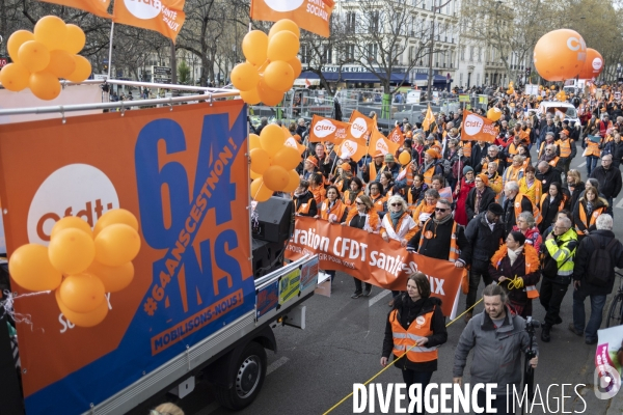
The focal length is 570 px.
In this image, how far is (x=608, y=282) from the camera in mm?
6809

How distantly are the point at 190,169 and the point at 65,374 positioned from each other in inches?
67.0

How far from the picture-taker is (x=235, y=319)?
5227mm

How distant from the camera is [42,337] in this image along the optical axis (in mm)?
3461

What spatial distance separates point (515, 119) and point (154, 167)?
2751 cm

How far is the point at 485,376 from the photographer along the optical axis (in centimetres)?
461

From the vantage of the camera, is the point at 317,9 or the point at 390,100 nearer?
the point at 317,9

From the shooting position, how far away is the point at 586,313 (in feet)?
26.4

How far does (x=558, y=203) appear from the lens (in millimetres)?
9734

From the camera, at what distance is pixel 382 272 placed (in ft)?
25.9

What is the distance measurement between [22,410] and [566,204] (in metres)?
8.99

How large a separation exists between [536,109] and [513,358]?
31936mm

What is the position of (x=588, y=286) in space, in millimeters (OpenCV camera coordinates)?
(3339, 959, 6918)

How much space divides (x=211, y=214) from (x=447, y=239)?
12.1 feet

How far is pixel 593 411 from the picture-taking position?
5.74 m

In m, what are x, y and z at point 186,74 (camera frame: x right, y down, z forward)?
(-9.09, -9.69, 41.62)

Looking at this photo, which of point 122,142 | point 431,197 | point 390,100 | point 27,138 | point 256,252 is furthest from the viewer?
point 390,100

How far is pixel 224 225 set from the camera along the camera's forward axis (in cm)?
493

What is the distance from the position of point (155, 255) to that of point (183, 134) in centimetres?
94

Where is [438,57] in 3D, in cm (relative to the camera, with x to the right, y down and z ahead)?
(1673, -1973, 7538)

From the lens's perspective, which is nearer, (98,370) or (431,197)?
(98,370)

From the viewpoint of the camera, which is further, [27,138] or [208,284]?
[208,284]

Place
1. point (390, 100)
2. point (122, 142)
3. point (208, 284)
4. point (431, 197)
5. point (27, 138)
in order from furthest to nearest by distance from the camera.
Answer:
point (390, 100), point (431, 197), point (208, 284), point (122, 142), point (27, 138)
